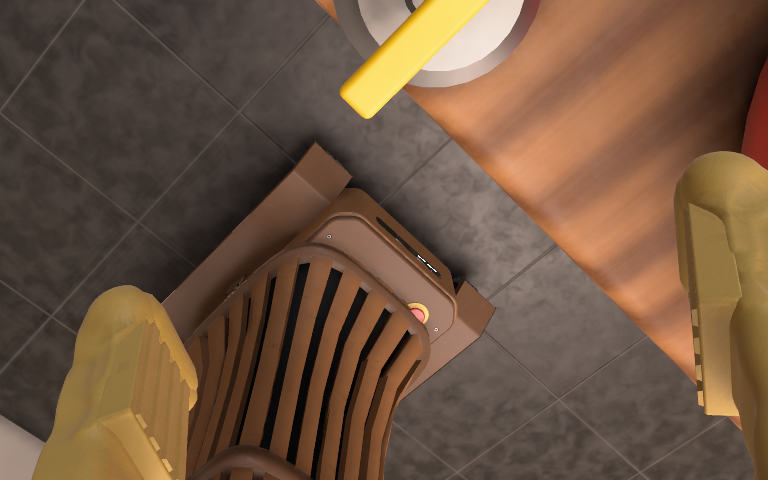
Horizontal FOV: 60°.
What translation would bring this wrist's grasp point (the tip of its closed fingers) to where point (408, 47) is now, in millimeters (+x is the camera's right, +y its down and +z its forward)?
(3, -76, 100)

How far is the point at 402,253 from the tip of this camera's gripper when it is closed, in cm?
95.9

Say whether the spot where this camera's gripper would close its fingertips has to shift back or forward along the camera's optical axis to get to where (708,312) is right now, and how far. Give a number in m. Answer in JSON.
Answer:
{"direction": "back", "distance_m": 0.045}

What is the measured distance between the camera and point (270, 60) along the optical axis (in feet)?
3.738

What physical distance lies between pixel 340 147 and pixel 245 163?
0.177 metres

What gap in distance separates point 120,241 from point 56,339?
0.934 ft

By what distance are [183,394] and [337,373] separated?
85.4 centimetres

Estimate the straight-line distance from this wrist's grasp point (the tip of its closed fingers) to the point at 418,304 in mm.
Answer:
990

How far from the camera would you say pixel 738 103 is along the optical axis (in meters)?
0.343

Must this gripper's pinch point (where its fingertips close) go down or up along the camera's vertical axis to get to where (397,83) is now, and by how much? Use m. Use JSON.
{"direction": "up", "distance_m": 0.065}

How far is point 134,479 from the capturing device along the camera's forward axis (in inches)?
4.22

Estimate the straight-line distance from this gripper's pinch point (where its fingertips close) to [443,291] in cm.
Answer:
99.7

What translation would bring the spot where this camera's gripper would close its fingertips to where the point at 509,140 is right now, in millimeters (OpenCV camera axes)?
(60, -61, 216)

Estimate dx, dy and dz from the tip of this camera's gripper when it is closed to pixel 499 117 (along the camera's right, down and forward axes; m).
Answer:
(0.054, -0.072, 0.211)

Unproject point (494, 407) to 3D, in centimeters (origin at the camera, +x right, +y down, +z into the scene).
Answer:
(24.2, 36.7, 146.4)

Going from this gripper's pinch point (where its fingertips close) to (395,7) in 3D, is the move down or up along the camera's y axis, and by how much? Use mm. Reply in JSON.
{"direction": "up", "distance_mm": 111}

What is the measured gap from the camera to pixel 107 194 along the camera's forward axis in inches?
49.09

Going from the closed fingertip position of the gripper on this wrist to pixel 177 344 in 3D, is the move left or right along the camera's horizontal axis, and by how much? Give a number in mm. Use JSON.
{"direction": "left", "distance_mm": 48}

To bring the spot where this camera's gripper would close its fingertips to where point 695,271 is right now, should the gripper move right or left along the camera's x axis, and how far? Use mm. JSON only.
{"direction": "right", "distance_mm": 39}

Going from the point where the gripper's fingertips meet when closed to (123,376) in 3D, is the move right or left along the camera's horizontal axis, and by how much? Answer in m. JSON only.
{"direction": "left", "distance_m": 0.050}
